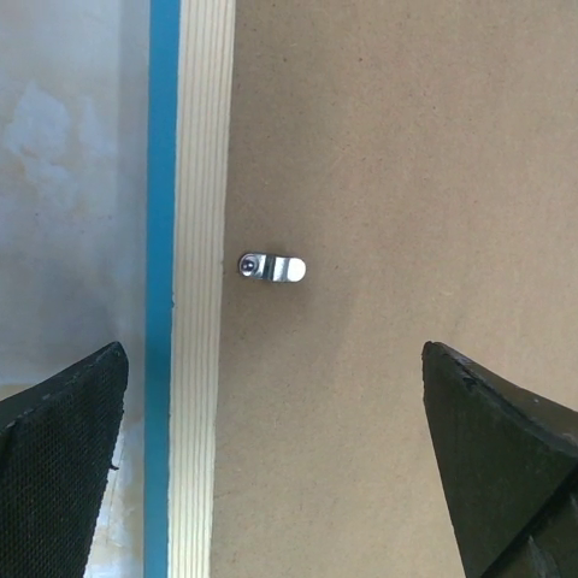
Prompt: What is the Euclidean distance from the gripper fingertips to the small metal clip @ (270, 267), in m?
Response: 0.032

